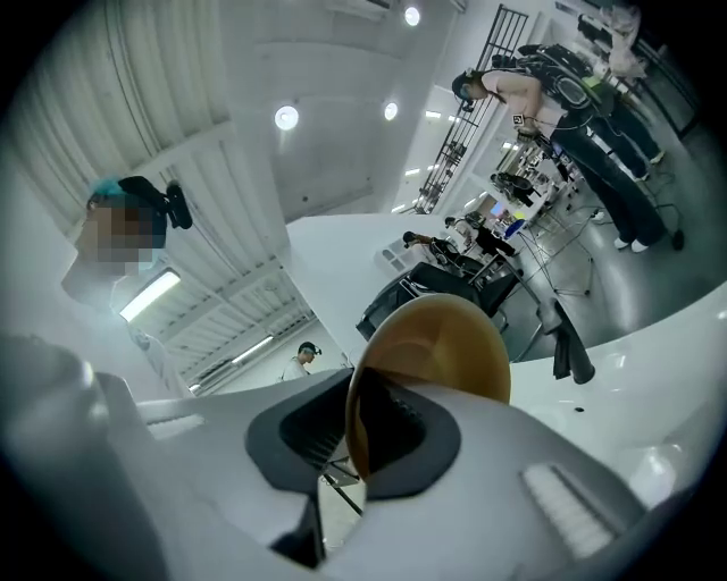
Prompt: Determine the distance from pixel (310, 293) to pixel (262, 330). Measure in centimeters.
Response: 283 centimeters.

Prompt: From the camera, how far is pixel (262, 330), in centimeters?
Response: 385 centimeters.

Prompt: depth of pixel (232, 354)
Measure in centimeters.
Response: 367 centimeters.

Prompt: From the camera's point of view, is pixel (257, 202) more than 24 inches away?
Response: Yes.

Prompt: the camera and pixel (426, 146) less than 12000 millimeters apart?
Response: Yes.

